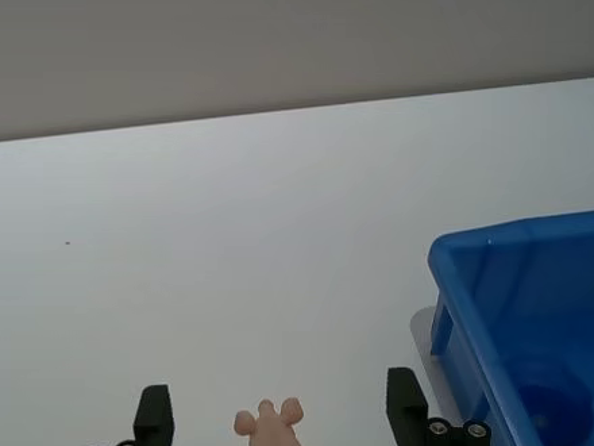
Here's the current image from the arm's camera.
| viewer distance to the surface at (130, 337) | 12 in. |
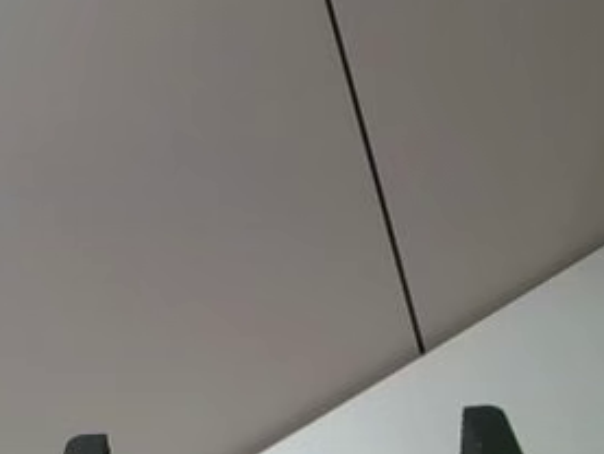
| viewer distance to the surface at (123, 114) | 19 in. |
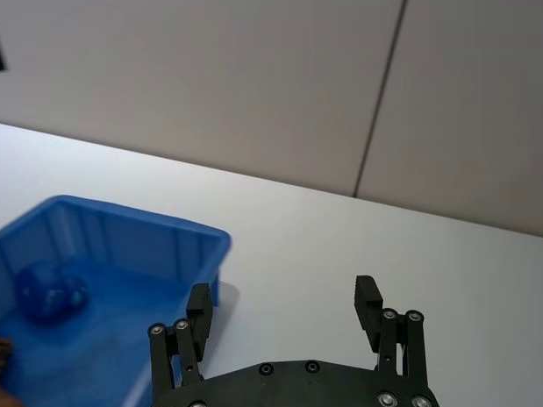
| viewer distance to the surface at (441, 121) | 18 in. |
